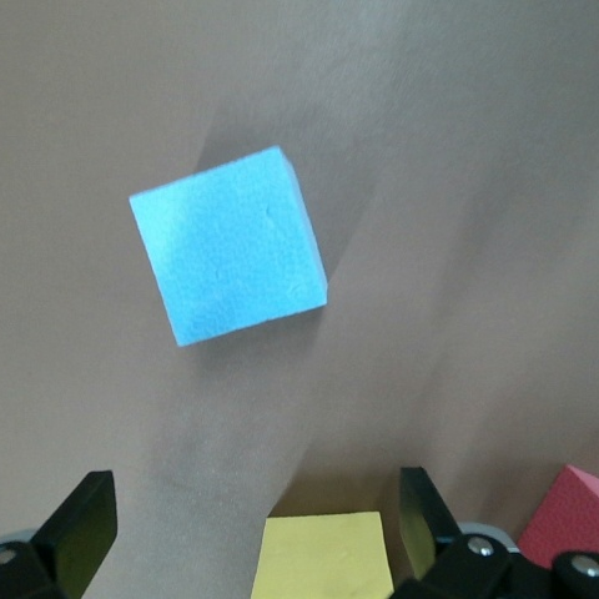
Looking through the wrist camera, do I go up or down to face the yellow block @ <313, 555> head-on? down
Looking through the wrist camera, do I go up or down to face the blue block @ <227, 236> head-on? up
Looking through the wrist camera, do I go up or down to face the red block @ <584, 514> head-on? down
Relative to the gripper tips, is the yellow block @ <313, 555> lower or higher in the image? lower
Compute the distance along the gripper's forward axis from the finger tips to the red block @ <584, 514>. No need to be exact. 4cm
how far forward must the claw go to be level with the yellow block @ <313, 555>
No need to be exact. 5cm
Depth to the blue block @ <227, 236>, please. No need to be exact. 18cm
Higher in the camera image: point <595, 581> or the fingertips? the fingertips
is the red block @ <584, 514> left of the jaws no
